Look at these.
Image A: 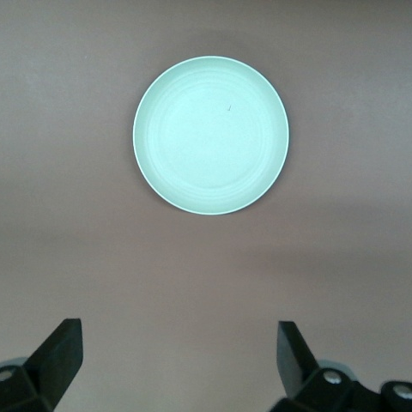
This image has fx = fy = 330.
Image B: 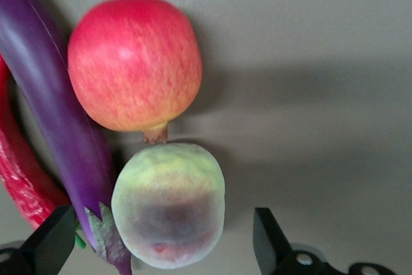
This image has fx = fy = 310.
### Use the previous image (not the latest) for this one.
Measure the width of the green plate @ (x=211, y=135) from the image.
Around 22.7 centimetres across.

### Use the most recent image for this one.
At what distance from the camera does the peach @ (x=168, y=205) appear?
I'd estimate 16.9 centimetres.

